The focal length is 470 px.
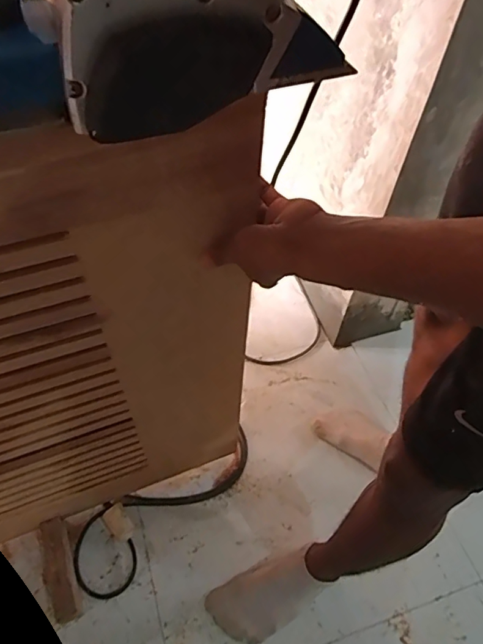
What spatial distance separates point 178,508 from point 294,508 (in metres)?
0.23

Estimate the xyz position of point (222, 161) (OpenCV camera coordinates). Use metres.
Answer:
(-0.016, -0.141, 0.415)

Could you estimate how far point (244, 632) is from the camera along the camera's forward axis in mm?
815

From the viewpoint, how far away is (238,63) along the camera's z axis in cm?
29.4

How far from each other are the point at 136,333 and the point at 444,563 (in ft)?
2.54

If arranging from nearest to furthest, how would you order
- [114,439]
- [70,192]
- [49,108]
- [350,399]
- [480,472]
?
[49,108] < [70,192] < [480,472] < [114,439] < [350,399]

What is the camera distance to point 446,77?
0.67 metres

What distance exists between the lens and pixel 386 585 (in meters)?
0.88

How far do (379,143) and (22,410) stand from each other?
706 millimetres

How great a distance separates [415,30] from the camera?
0.69 meters

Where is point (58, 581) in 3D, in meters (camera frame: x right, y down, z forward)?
(-0.308, 0.438, 0.801)

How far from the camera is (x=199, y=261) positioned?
489mm

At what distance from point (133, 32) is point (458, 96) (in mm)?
602

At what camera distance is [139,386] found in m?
0.63

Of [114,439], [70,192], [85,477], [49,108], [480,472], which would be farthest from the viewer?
[85,477]

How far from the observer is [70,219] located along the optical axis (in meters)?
0.40

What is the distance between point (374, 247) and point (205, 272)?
20.8 cm

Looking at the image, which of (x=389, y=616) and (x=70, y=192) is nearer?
(x=70, y=192)

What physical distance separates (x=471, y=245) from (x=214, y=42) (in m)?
0.20

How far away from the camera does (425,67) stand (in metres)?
0.68

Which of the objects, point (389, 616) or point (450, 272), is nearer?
point (450, 272)

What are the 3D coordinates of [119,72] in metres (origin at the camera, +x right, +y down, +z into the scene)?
(-0.073, -0.149, 0.283)
